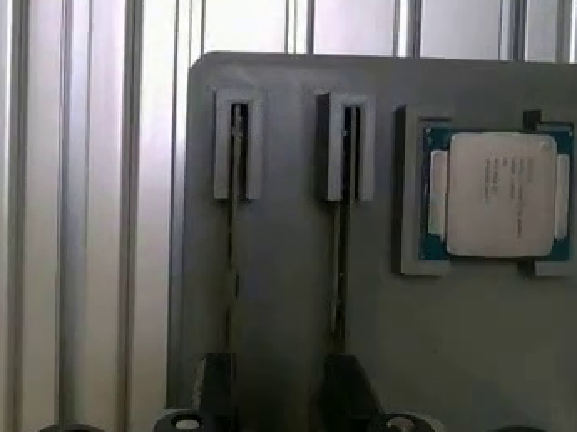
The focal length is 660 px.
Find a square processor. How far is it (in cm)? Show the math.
Pixel: (495, 186)
Edges: (424, 191), (569, 193)
Apparent size = √((569 − 424)² + (193 − 191)²) = 145 px
Real size ≈ 5.1 cm
Distance from the camera = focal length × real size ÷ apparent size = 660 × 5.1 ÷ 145 = 23.2 cm
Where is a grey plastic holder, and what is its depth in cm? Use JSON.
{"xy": [485, 345], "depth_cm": 23.7}
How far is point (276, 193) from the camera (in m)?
0.232
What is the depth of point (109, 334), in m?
0.239
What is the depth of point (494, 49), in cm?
24.2
